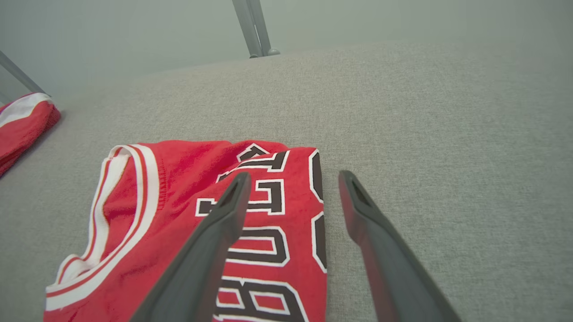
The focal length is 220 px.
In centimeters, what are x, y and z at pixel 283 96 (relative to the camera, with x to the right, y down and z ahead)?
(-0.4, -8.2, 28.3)

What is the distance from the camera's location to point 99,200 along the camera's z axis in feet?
0.632

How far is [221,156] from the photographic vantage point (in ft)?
0.582

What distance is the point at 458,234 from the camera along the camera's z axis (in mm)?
152

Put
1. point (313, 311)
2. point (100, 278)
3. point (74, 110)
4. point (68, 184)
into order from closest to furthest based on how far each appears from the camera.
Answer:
1. point (313, 311)
2. point (100, 278)
3. point (68, 184)
4. point (74, 110)

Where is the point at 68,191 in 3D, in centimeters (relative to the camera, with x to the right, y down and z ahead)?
(-25.9, 3.6, 25.3)

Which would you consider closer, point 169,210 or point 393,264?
point 393,264

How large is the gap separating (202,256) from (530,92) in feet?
1.121

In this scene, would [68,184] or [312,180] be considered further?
[68,184]

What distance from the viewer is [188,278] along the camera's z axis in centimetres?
6.0

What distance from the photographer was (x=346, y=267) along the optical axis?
15.4 cm

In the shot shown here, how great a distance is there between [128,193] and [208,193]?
0.283 ft

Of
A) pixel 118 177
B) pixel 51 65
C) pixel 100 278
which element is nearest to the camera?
pixel 100 278

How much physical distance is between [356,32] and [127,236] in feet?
2.292

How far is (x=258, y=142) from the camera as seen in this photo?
18.4 centimetres

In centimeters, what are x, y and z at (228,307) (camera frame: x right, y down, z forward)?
(-3.5, 8.9, 13.2)

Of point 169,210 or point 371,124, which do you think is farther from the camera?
point 371,124

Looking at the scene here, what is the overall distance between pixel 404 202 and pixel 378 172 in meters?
0.033

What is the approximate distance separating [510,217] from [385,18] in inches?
24.26

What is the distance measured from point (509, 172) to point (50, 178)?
1.647ft

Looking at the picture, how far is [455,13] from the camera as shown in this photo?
0.551m

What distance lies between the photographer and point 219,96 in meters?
0.309

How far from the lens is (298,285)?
0.132 m
